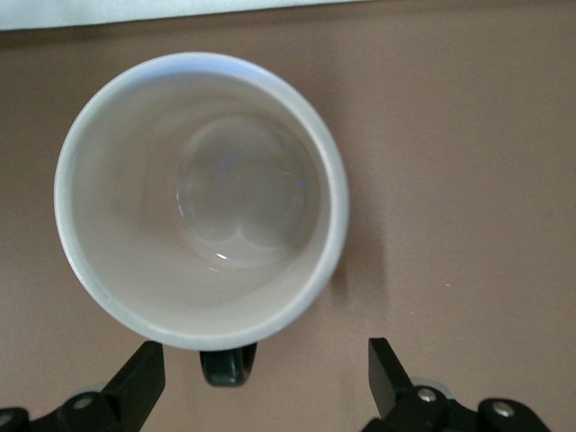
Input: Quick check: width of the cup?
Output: 9.7 cm
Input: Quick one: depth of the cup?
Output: 20.0 cm
